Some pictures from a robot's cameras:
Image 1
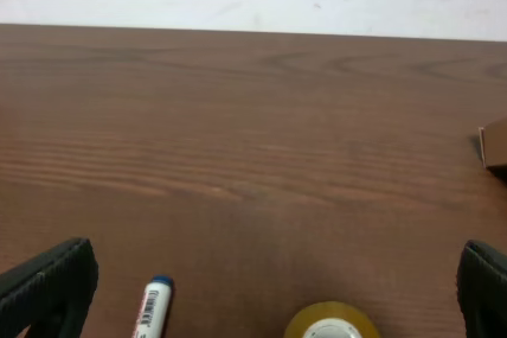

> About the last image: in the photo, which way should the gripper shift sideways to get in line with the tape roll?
Right
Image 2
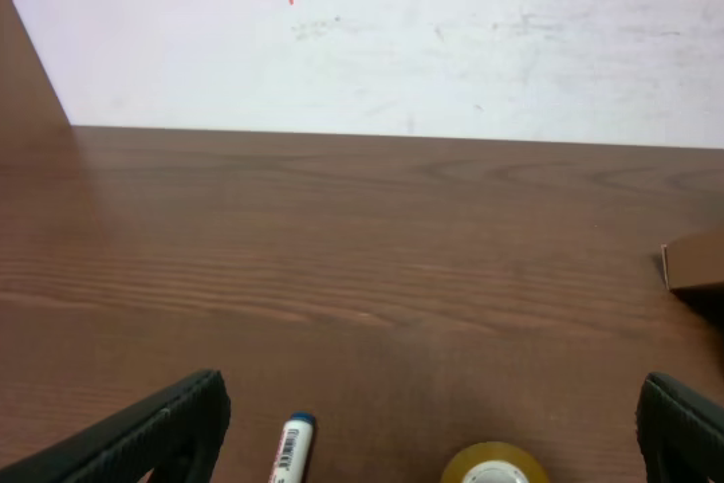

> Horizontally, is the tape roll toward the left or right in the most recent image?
Right
